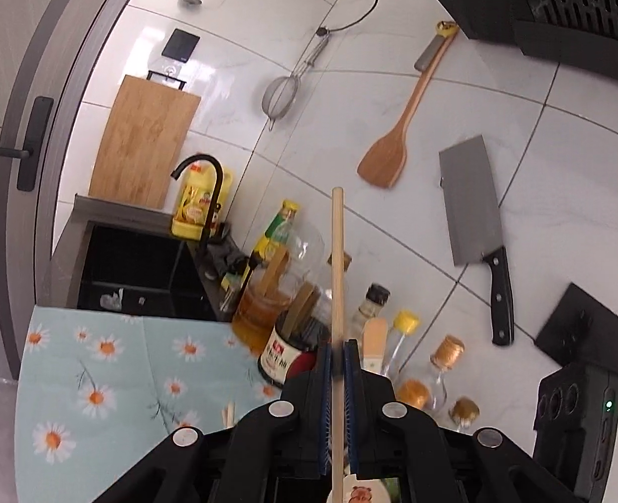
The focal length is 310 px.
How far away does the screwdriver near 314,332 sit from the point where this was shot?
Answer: I can't spot any screwdriver.
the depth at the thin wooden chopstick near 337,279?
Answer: It's 13.3 centimetres away.
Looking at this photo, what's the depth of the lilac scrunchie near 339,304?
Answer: I can't tell, because I don't see any lilac scrunchie.
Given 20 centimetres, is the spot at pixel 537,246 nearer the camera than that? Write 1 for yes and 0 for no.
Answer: 0
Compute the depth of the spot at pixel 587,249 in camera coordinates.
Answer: Approximately 25.4 centimetres.
